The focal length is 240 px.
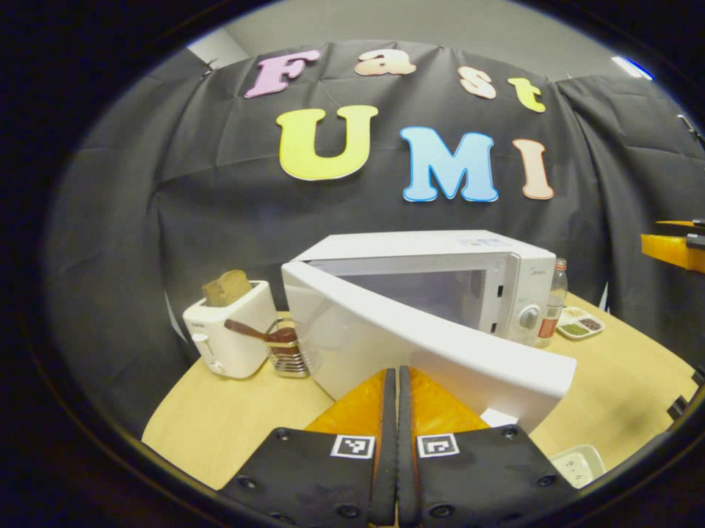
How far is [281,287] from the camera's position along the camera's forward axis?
81.3 centimetres

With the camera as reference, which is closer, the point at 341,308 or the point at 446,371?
the point at 446,371

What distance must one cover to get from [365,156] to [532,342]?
78.5 centimetres

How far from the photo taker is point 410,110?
690 mm

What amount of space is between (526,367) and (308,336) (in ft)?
0.935

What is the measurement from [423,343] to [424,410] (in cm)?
5.2

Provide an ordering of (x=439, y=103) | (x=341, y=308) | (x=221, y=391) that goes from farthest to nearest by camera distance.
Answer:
(x=439, y=103)
(x=221, y=391)
(x=341, y=308)

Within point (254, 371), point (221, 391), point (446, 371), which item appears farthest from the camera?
point (254, 371)

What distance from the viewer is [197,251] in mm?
757

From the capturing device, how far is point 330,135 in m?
0.722

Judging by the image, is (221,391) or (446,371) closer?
(446,371)

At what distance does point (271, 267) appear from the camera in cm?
80.1

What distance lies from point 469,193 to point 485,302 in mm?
591

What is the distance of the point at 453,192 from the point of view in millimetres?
759

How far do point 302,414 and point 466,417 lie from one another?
0.367m

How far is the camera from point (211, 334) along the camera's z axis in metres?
0.394

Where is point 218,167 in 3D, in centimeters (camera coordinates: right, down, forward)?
(-51.9, -40.0, 70.5)

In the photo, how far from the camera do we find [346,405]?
97mm

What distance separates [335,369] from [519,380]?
22.8 cm

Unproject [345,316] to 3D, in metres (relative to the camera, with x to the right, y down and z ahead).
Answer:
(-0.007, 0.052, 0.203)

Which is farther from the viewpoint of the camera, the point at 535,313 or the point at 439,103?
the point at 439,103

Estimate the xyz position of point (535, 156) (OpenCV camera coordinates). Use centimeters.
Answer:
(76.3, -55.5, 68.6)

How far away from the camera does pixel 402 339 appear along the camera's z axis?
14.5cm
